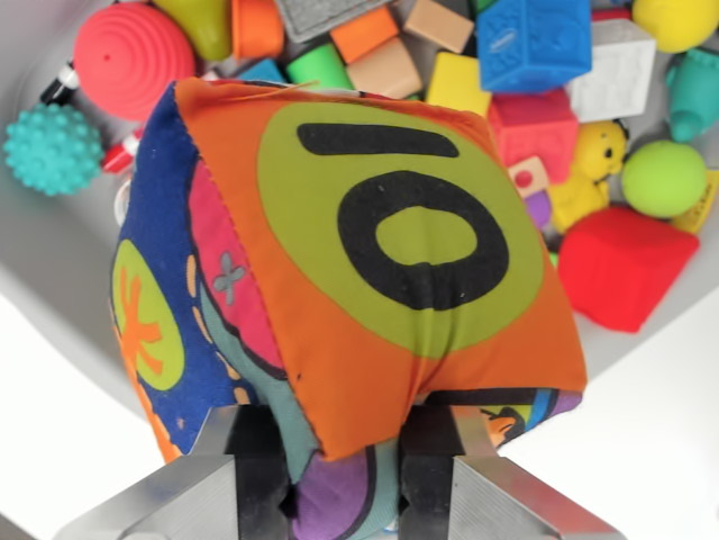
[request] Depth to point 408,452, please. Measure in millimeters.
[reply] about 89 millimeters
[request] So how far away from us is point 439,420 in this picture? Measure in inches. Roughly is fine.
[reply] about 4 inches
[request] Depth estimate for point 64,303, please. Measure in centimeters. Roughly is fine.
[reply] about 42 centimeters
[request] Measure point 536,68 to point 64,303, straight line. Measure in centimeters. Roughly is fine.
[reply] about 37 centimeters
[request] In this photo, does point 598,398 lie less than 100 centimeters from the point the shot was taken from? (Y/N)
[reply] Y
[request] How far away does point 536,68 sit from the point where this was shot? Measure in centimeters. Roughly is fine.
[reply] about 38 centimeters
